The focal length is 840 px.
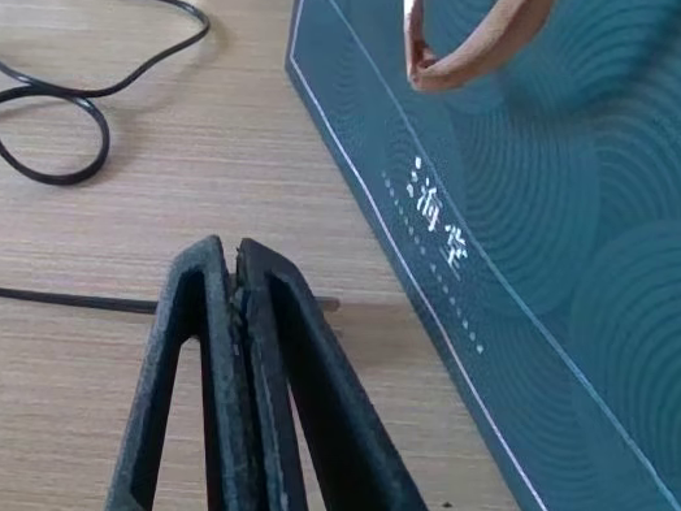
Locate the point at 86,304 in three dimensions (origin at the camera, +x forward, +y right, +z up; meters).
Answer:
(0.270, -0.085, -0.016)

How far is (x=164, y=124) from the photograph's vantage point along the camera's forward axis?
34.9cm

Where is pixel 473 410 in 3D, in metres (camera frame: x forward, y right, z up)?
(0.260, 0.038, -0.046)

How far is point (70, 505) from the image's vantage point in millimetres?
216

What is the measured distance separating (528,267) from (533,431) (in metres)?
0.043

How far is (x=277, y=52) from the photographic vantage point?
1.299 feet

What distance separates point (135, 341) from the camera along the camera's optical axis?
26.5 centimetres

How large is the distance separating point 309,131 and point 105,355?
144 mm

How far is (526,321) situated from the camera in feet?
0.754

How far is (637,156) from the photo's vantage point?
0.624ft

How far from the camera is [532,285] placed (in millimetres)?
226

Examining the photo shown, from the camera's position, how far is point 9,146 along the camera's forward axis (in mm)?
326

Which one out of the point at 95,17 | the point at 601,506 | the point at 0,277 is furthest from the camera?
the point at 95,17

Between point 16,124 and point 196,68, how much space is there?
0.088m

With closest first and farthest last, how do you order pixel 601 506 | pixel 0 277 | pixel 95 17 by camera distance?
pixel 601 506 → pixel 0 277 → pixel 95 17

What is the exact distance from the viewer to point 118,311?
0.271m

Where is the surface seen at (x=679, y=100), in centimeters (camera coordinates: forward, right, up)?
(17.9, 6.3, 2.9)

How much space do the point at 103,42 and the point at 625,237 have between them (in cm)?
27.5

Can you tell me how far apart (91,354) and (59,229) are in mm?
62

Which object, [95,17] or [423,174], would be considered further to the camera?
[95,17]

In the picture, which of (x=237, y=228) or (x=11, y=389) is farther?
(x=237, y=228)

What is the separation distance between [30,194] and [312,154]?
4.51 inches

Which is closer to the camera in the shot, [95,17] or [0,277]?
[0,277]
